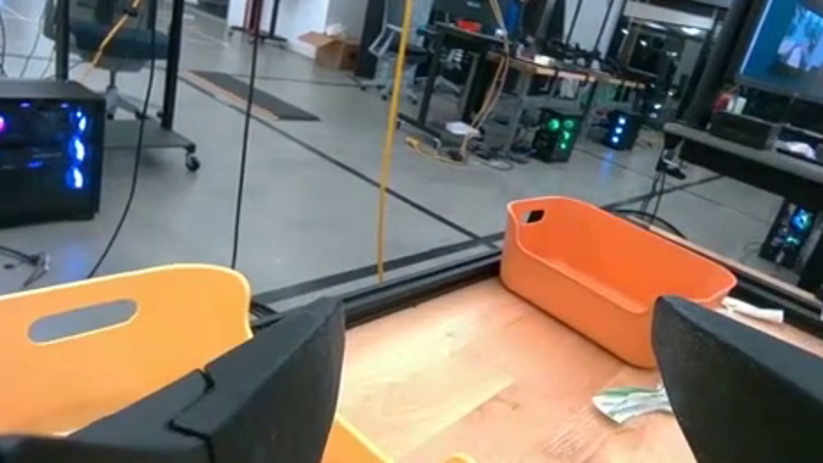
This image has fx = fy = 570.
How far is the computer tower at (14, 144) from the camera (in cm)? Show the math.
True span ≈ 47.2 cm
Opposite edges: (14, 79), (14, 225)
Apparent span = 225 − 79 = 146 px
Distance = focal length × true span ÷ apparent span = 570 × 47.2 ÷ 146 = 184.3 cm
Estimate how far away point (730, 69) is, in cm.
101.6
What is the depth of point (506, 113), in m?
4.068
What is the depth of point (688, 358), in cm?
9.3
